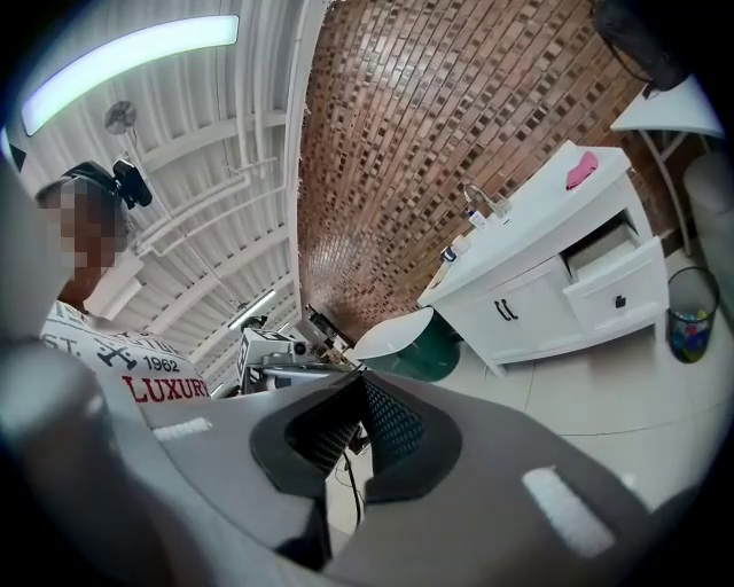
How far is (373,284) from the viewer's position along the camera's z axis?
215.9cm

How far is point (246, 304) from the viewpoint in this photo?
374.2 centimetres

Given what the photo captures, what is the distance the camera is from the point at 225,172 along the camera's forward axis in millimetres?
1565

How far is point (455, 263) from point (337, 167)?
1384mm

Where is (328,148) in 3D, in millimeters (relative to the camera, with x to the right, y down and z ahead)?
(-381, -1344, 1373)

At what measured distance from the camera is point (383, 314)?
2383 mm

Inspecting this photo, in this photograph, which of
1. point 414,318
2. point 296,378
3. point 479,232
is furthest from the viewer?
point 414,318

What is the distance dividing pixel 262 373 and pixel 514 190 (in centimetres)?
130.1

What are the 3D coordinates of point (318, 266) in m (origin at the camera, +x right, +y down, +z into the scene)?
(-0.866, -0.391, 2.914)

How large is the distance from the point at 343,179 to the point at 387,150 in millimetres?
568

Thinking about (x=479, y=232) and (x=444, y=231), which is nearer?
(x=479, y=232)

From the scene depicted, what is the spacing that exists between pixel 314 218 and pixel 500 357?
7.984ft

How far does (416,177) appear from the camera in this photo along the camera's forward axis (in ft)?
3.511

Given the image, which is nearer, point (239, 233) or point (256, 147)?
point (256, 147)

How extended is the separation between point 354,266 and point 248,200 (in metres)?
1.960

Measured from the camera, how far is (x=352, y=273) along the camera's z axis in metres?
2.326

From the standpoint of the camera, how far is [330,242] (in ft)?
7.413

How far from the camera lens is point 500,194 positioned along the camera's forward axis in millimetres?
798

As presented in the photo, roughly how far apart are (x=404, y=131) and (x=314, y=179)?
1.219 meters

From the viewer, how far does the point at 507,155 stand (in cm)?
65.2

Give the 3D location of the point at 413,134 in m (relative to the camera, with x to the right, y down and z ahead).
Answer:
(0.292, -1.008, 0.894)

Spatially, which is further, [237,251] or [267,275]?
[267,275]

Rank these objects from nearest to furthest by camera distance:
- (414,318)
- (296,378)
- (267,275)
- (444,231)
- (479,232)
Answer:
1. (296,378)
2. (479,232)
3. (444,231)
4. (414,318)
5. (267,275)
